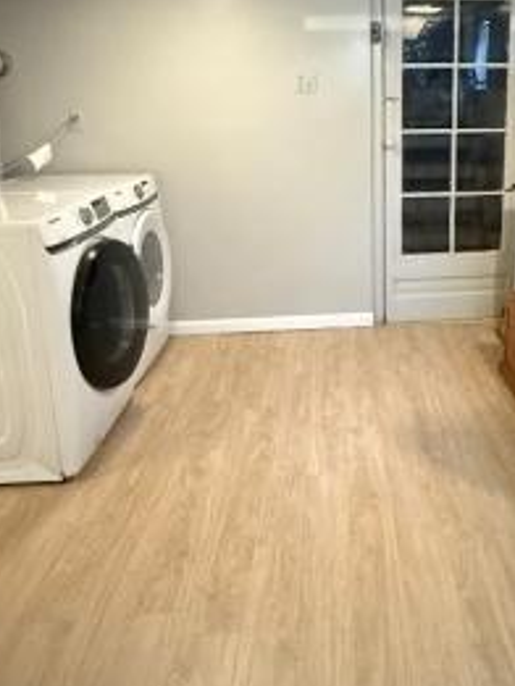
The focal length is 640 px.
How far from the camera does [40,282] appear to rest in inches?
86.7

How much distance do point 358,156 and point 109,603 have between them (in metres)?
2.37

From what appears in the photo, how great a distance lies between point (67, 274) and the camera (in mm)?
2295

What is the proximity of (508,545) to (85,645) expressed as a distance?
3.80 feet

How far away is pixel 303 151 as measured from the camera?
11.1 feet

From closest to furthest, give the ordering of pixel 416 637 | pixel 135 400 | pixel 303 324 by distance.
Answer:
pixel 416 637 → pixel 135 400 → pixel 303 324

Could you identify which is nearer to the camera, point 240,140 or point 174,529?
point 174,529

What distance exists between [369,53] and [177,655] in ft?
9.01

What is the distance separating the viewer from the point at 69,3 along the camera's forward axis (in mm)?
3199

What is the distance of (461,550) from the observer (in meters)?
1.95

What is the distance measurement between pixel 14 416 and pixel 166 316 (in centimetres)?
120

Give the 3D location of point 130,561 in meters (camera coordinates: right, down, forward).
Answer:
(-0.34, 0.60, 2.10)

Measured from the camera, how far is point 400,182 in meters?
3.42

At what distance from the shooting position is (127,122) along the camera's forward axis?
134 inches

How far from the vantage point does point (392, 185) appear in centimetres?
342

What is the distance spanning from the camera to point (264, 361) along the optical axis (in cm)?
338

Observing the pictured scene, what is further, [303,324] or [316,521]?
[303,324]

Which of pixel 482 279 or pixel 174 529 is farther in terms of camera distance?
pixel 482 279

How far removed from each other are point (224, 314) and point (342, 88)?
1.41 meters

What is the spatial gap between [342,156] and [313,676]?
2490 millimetres

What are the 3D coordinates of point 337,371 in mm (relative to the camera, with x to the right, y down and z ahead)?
(410, 119, 3182)

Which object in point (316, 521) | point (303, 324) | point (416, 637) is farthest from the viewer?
point (303, 324)

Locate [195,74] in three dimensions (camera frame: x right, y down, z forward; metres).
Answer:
(-0.31, -1.40, 3.27)
